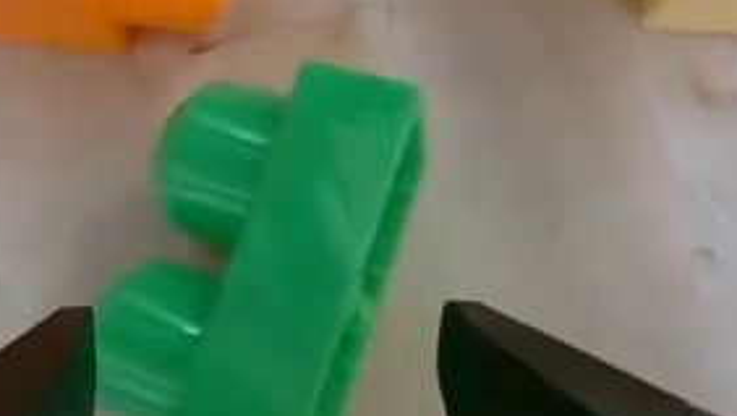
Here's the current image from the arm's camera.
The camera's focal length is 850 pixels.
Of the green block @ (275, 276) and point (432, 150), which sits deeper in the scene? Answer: point (432, 150)
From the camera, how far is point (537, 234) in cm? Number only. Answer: 15.5
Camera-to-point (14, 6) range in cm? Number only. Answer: 14.7
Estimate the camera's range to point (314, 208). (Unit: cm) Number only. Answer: 12.3
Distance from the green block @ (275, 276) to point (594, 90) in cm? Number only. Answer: 7.4
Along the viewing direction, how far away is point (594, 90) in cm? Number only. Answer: 16.2
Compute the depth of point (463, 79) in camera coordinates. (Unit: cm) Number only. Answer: 16.2
